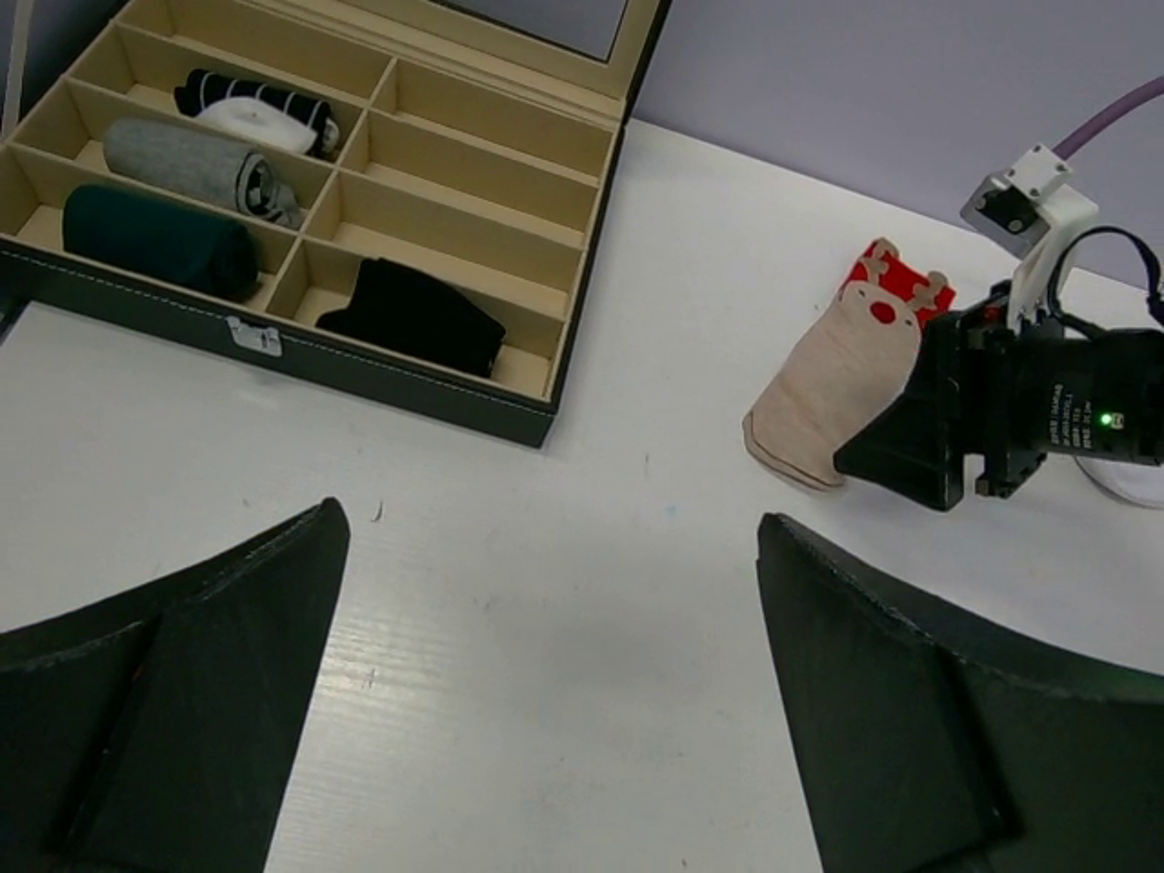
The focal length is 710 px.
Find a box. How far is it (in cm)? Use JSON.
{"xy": [470, 171], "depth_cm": 49.6}
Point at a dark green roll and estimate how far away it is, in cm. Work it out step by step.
Pixel: (188, 246)
Opposite edges: (151, 277), (174, 202)
Size in the image = sqrt((174 - 151)**2 + (277 - 202)**2) = 78 px
Physical size ~ 4.3 cm
Distance = focal length * physical size / size in the image = 710 * 4.3 / 78 = 39.1 cm
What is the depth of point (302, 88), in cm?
45.6
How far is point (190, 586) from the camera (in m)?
0.097
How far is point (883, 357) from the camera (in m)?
0.526
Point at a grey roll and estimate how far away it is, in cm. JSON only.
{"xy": [195, 164], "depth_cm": 40.0}
